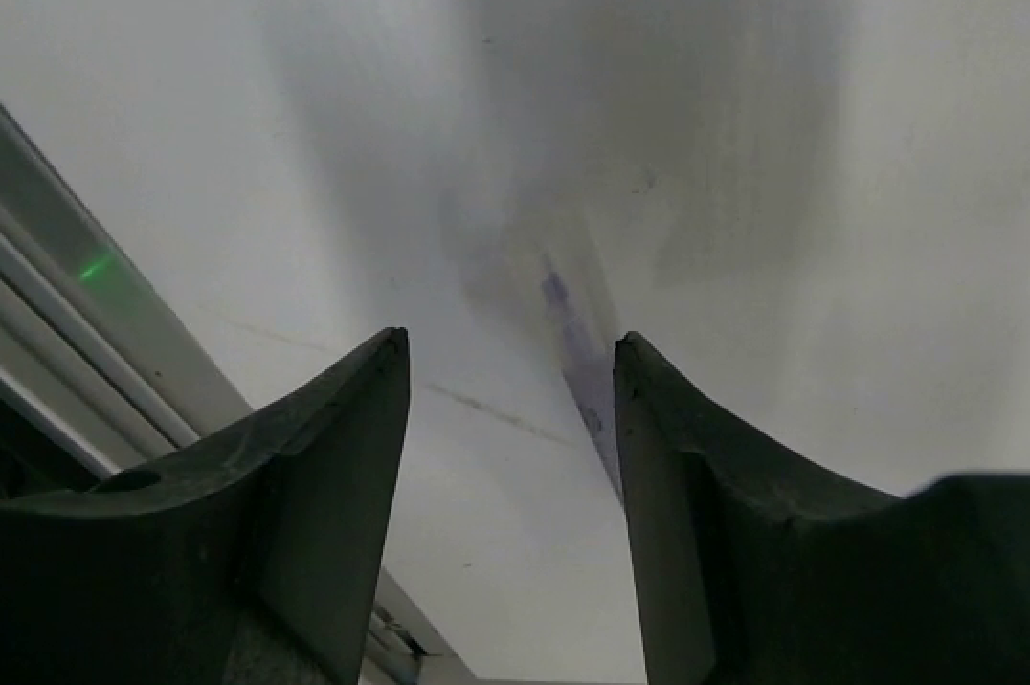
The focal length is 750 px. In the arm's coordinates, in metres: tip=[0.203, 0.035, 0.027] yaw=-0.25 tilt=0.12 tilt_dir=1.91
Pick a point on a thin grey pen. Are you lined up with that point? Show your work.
Thin grey pen: pixel (577, 351)
Going straight down, the gripper lands at: (516, 277)
Offset right in the image ≈ 0.014 m
Offset up in the image ≈ -0.023 m
Image right, in the arm's axes = (cos(yaw), sin(yaw)) = (cos(-0.25), sin(-0.25)) = (0.969, -0.247)
Image up, in the arm's axes = (-sin(yaw), cos(yaw)) = (0.247, 0.969)
Move = offset right * image right + offset up * image up = 0.014 * (0.969, -0.247) + (-0.023) * (0.247, 0.969) = (0.008, -0.026) m
Goal = tip + move = (0.203, 0.035) + (0.008, -0.026) = (0.211, 0.009) m
Distance to move = sqrt(0.008^2 + (-0.026)^2) = 0.027 m
Lined up (within 0.02 m)? 0.027 >= 0.02, so no
